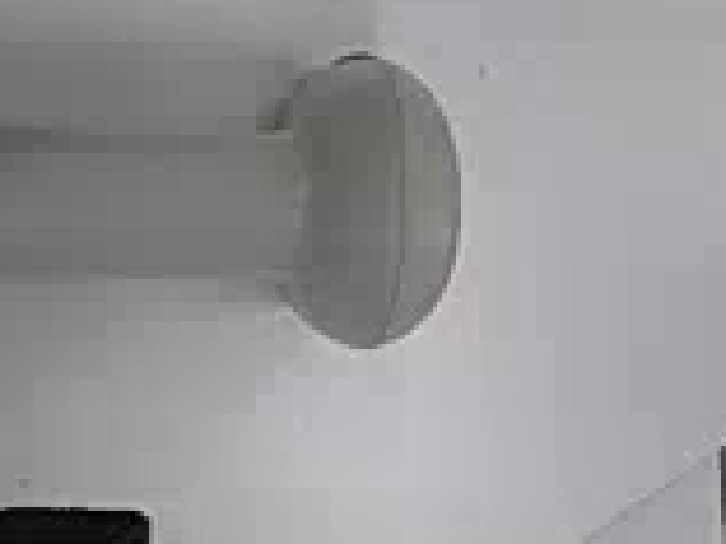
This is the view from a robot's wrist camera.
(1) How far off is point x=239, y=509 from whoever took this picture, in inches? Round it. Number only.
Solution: 11
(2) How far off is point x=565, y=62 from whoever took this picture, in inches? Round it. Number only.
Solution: 14
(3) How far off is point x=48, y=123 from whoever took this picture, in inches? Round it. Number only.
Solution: 9
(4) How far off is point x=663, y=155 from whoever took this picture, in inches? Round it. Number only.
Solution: 15
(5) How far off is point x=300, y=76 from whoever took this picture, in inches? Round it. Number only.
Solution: 11
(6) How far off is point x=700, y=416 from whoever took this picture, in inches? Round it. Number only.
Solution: 17
